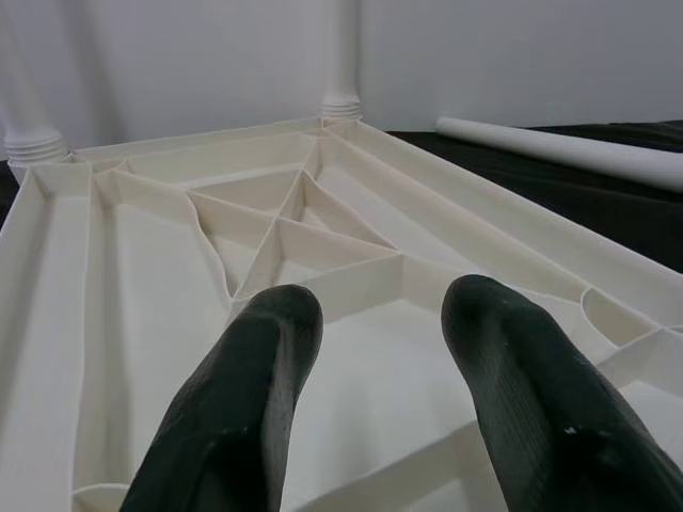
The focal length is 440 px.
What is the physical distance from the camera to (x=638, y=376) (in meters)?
0.179

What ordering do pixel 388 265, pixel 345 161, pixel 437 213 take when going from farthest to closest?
pixel 345 161 → pixel 437 213 → pixel 388 265

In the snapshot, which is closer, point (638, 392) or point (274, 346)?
point (274, 346)

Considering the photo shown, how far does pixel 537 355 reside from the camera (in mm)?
66

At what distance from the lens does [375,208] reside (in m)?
0.354

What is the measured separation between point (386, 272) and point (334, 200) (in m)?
0.109

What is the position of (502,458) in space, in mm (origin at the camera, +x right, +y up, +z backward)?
(27, -34, -73)

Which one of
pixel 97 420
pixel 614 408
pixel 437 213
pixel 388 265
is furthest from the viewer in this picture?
pixel 437 213

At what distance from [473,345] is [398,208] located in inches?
10.66

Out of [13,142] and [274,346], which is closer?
[274,346]

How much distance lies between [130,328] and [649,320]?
246 millimetres

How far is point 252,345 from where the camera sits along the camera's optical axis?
68mm

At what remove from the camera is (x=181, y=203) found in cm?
31.5

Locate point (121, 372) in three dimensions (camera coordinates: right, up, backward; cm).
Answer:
(-10.0, -5.1, -19.1)

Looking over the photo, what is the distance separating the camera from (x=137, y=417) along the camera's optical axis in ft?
0.561

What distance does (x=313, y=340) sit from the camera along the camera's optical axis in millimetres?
93

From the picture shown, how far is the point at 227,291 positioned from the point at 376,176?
8.90 inches

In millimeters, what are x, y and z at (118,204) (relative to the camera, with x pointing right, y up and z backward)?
(-190, 46, -358)

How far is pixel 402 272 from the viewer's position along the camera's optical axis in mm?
249

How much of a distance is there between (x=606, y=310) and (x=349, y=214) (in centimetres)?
18.1

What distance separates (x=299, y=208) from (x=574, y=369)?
0.915 feet

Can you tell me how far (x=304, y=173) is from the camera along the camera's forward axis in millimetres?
343

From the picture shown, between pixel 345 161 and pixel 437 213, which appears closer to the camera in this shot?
pixel 437 213
